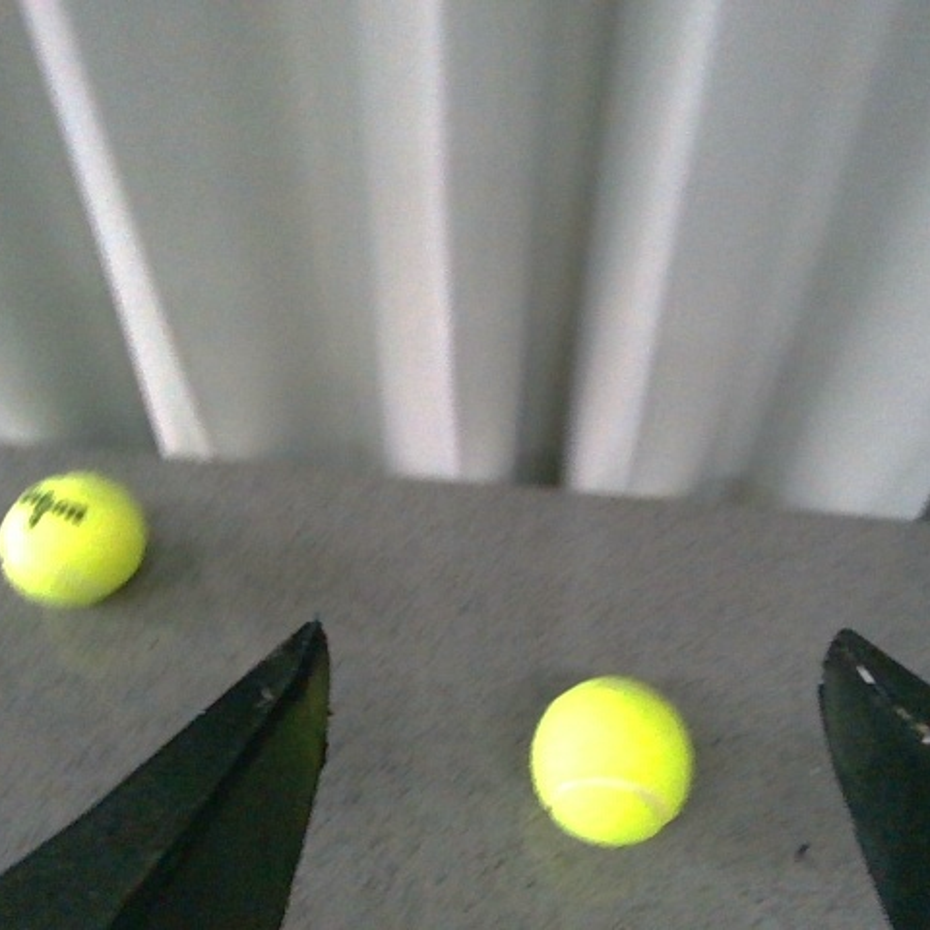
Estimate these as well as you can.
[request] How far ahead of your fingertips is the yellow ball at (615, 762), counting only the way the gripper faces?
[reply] 12.8 cm.
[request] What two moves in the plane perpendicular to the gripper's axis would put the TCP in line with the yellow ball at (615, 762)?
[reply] 3.6 cm right, then 17.8 cm down.
